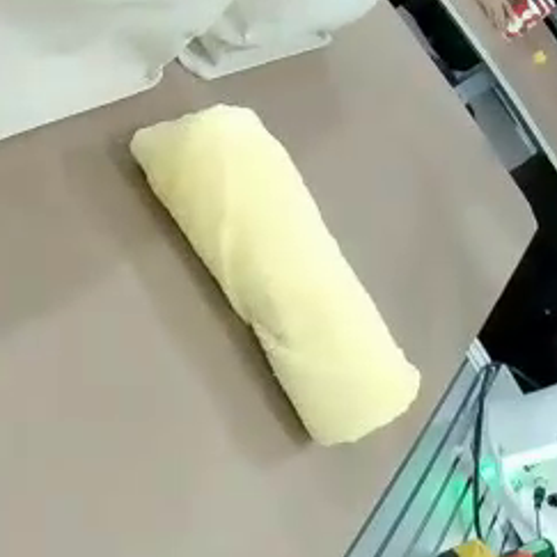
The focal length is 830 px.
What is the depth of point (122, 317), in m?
0.45
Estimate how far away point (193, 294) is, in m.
0.49
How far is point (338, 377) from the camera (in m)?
0.47
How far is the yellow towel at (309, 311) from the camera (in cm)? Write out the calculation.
True size ~ 21.2 cm
Edges: (186, 118), (382, 425)
Size in the image = sqrt((382 - 186)**2 + (425 - 118)**2) = 364 px
Distance from the camera = focal length * true size / size in the image = 830 * 21.2 / 364 = 48.3 cm
